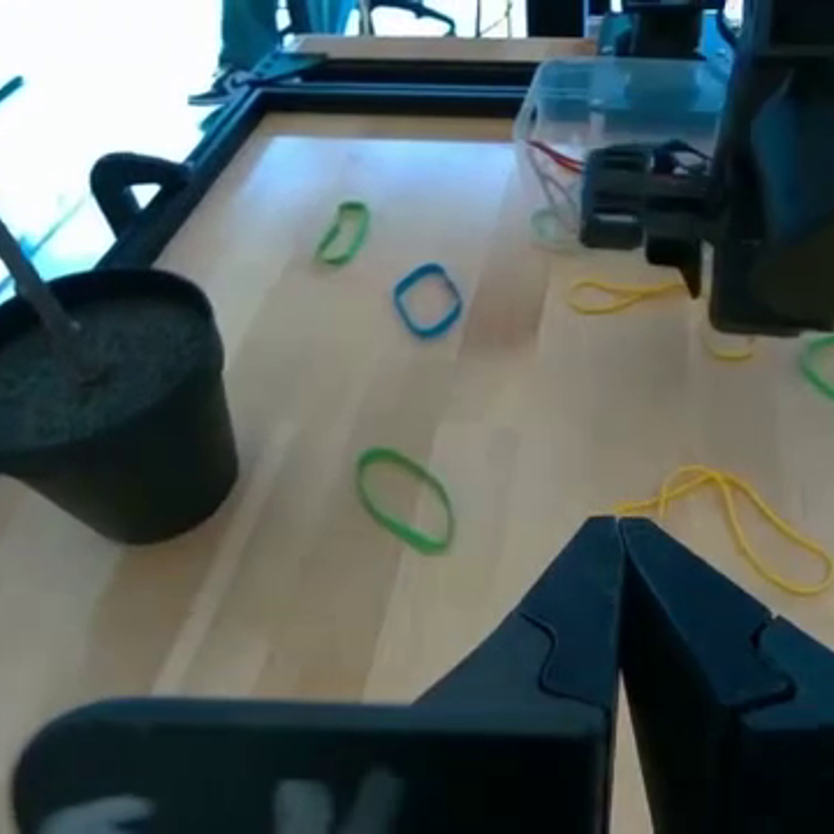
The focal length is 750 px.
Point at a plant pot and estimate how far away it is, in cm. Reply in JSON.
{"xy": [116, 441], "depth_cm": 30.9}
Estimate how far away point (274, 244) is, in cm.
55.2
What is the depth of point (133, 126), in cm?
259.1
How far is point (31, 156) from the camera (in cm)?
247.2
